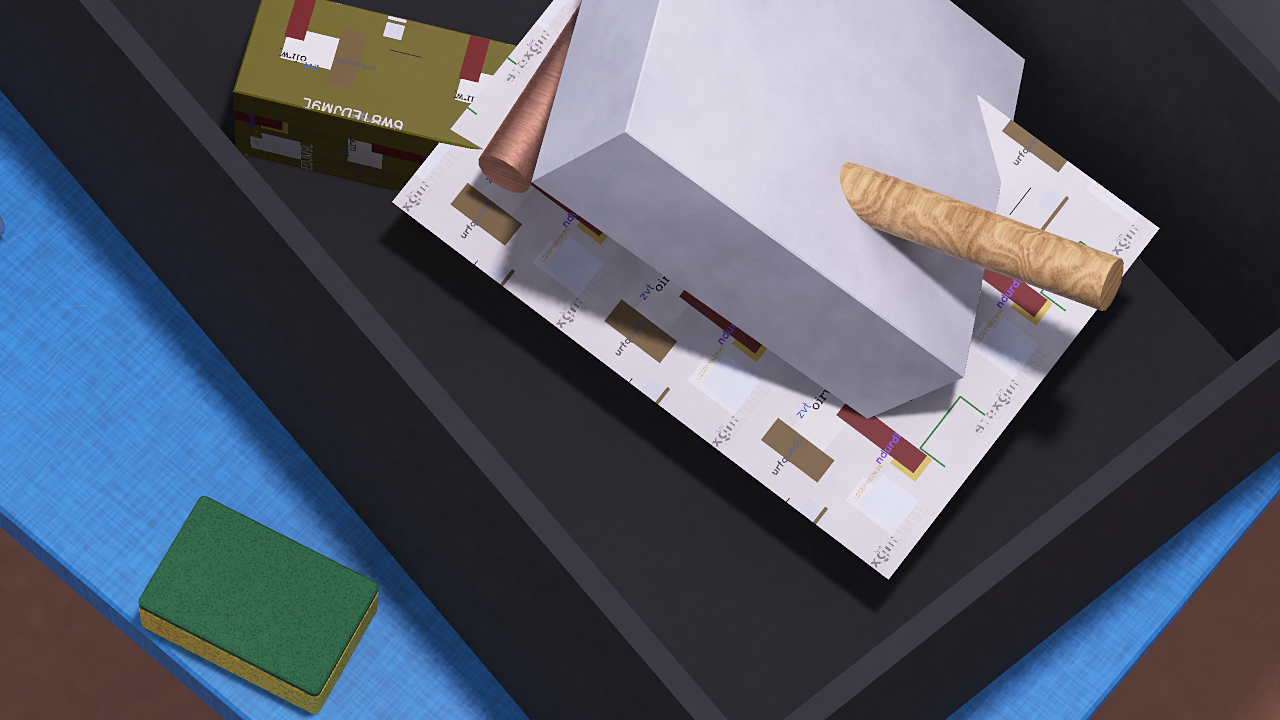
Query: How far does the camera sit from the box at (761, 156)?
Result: approx. 1.70 m
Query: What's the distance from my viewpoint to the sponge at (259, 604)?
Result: approx. 1.76 m
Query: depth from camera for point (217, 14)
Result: approx. 1.92 m
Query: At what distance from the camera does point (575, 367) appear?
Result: approx. 1.86 m
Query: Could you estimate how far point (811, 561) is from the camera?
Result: approx. 1.83 m
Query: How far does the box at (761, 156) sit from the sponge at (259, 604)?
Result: approx. 0.31 m
